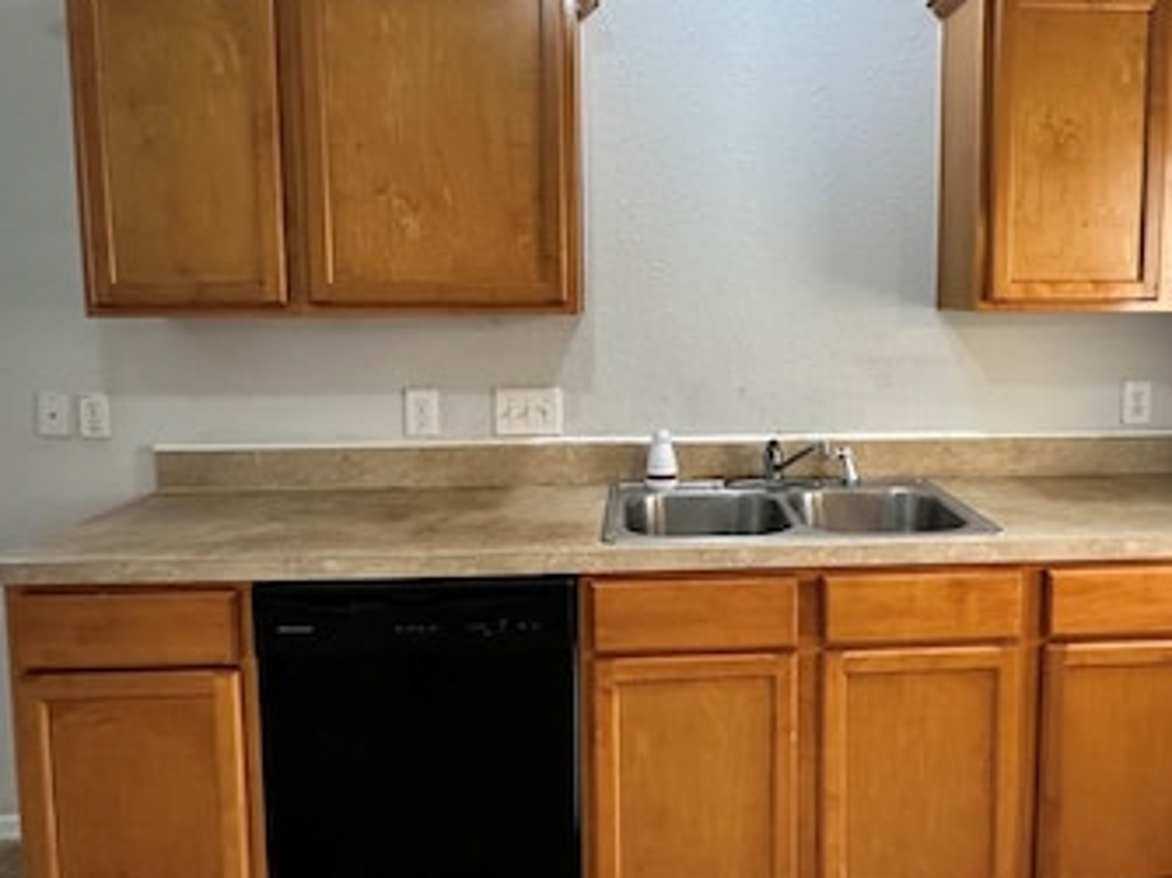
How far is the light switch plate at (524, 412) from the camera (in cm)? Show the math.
Endpoints: (492, 412), (564, 412)
Physical size ~ 19.0 cm
Size in the image = 564 - 492 = 72 px
Focal length ~ 930 px
Distance = focal length * physical size / size in the image = 930 * 19.0 / 72 = 245.4 cm
